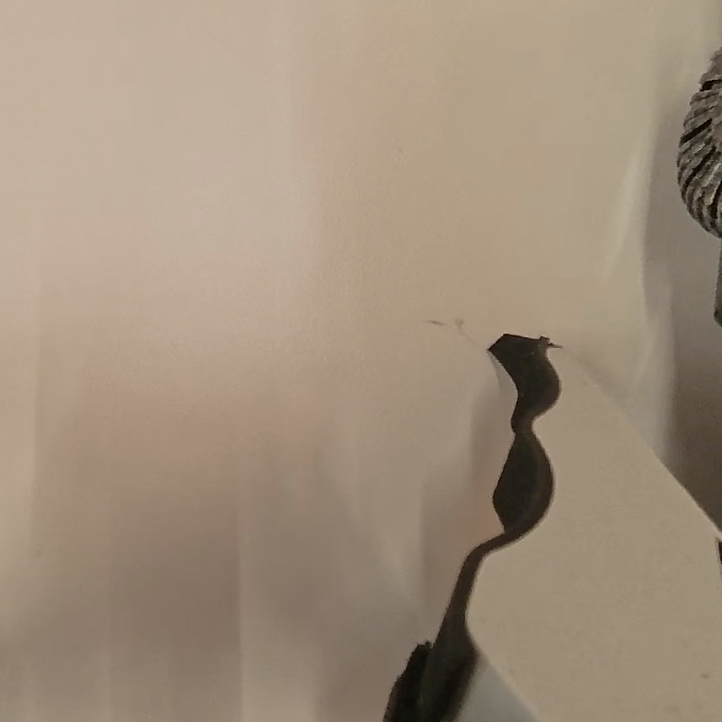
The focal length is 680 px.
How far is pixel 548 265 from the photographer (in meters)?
0.163

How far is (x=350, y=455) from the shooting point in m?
0.144

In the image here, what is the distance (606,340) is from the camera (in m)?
0.163

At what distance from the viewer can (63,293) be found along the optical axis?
0.136m

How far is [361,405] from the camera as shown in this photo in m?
0.147

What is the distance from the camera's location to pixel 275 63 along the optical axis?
0.159 metres

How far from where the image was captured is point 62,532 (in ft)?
0.414

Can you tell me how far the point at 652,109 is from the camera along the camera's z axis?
17.7 centimetres

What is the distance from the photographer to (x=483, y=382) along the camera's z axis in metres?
0.154
